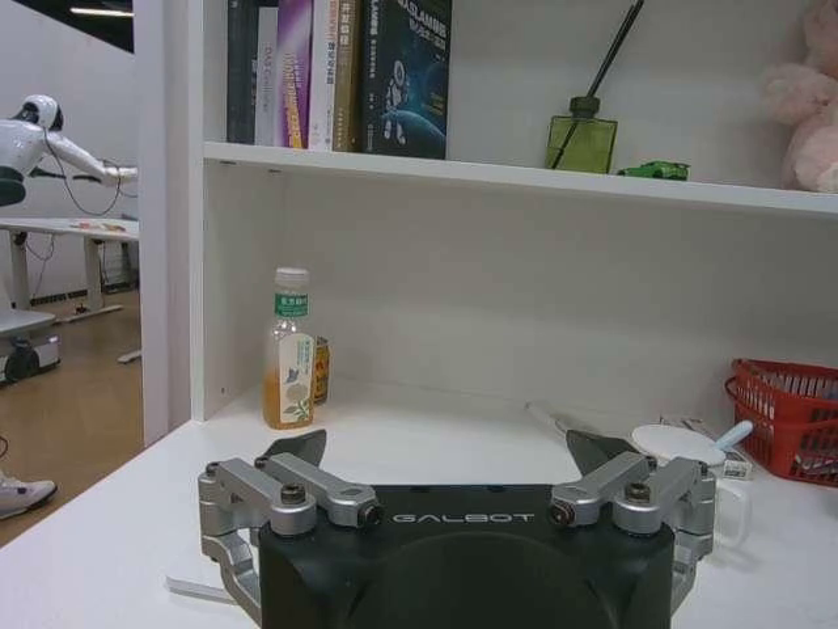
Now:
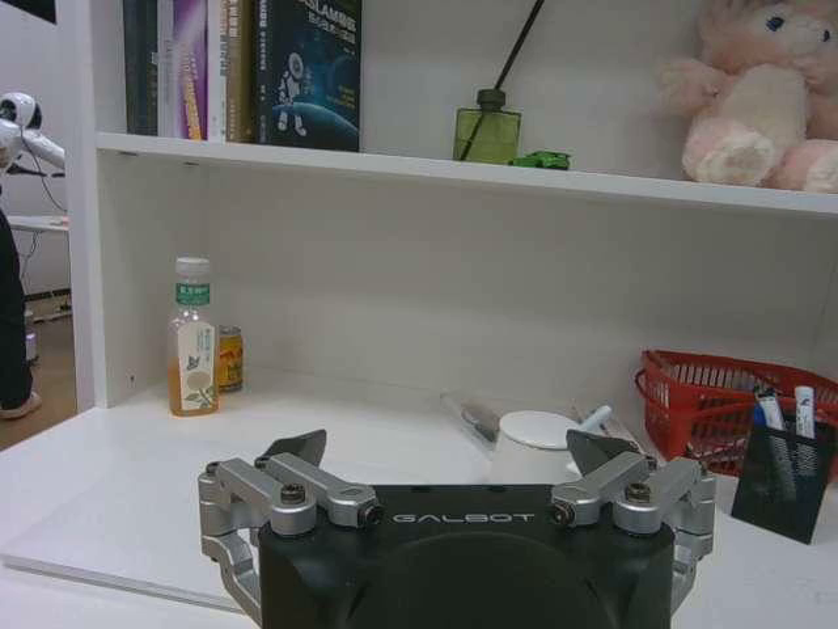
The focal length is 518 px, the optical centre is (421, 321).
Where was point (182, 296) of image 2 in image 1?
[283, 307]
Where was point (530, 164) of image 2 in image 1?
[646, 174]
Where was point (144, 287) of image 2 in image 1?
[234, 297]
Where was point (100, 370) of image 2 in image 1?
[198, 382]
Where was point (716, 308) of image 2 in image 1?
[807, 317]
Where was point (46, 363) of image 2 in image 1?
[68, 366]
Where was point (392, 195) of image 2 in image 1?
[476, 203]
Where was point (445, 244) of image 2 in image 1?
[530, 252]
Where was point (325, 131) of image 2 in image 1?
[420, 139]
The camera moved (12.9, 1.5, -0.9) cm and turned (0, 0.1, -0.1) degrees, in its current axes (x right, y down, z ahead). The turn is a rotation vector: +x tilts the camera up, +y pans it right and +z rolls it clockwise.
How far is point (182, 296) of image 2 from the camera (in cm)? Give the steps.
Same point in image 1: (283, 307)
Lens distortion: small
Without the rotation = (283, 307) rotated by (0, -0.1, 0.1) degrees = (282, 307)
Shift in x = 282 - 182 = 100 px
Pixels from centre = 282 - 421 = -139 px
Depth = (focal length * move right - pixels from centre * move ahead) / shift = (518 * 12.9 - (-139) * (-0.9)) / 100 = (6682.2 - 125.1) / 100 = 6557.1 / 100 = 65.6 cm
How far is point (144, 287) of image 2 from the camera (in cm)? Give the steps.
Same point in image 1: (234, 297)
Lens distortion: small
Without the rotation = (234, 297) rotated by (0, -0.1, 0.1) degrees = (233, 297)
Shift in x = 233 - 144 = 89 px
Pixels from centre = 233 - 421 = -188 px
Depth = (focal length * move right - pixels from centre * move ahead) / shift = (518 * 12.9 - (-188) * (-0.9)) / 89 = (6682.2 - 169.2) / 89 = 6513 / 89 = 73.2 cm
